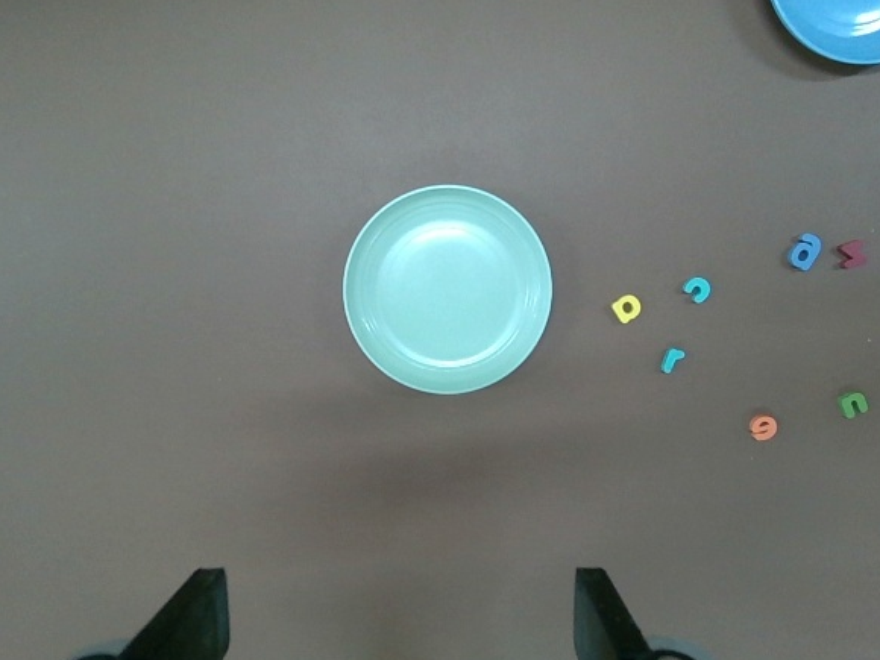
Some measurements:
distance left right from fingers to the green plate at pixel (446, 272)?
Right 0.6 inches
The green plate at pixel (446, 272): does the gripper go up or down in its camera picture to point straight at it?
Up
if the hand moves 20 inches straight ahead, does it still fall short of the green plate at pixel (446, 272)
Yes or no?
No
